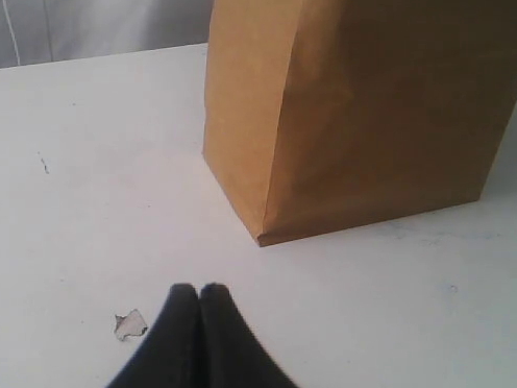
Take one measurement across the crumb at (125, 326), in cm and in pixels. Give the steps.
Real size ≈ 2.0 cm
Edges: (114, 331), (145, 320)
Size in the image = √((145 − 114)² + (331 − 320)²) = 33 px
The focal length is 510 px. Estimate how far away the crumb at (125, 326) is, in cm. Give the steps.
Depth = focal length × real size / size in the image = 510 × 2.0 / 33 = 30.9 cm
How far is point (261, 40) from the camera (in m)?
0.33
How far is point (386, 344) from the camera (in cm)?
32.0
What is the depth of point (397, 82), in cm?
32.4
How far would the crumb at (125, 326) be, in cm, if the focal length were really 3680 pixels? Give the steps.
Depth = focal length × real size / size in the image = 3680 × 2.0 / 33 = 223.0 cm
